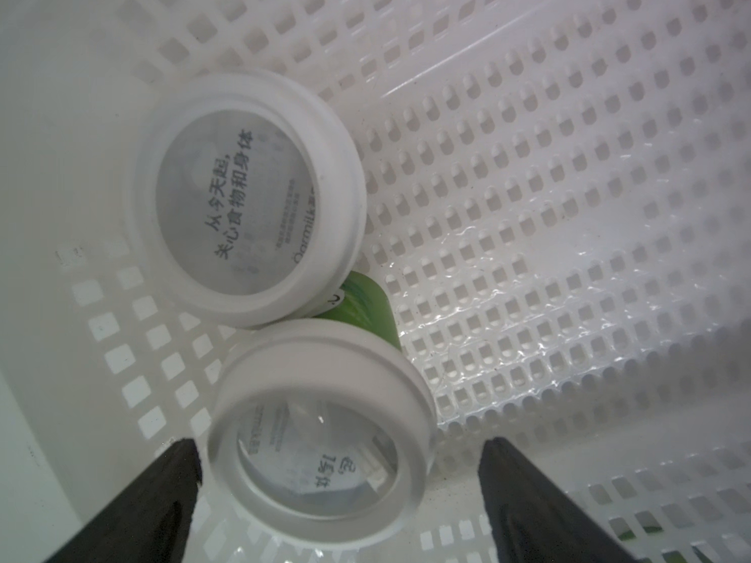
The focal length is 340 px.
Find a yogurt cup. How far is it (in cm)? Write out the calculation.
Pixel: (248, 200)
Edge pixels: (209, 319), (287, 79)
Apparent size = sqrt((287 - 209)^2 + (319 - 79)^2) = 252 px
Actual size ≈ 6.5 cm
Depth = focal length * actual size / apparent size = 340 * 6.5 / 252 = 8.8 cm
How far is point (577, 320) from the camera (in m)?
0.159
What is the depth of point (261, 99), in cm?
8.6
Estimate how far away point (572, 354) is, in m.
0.162
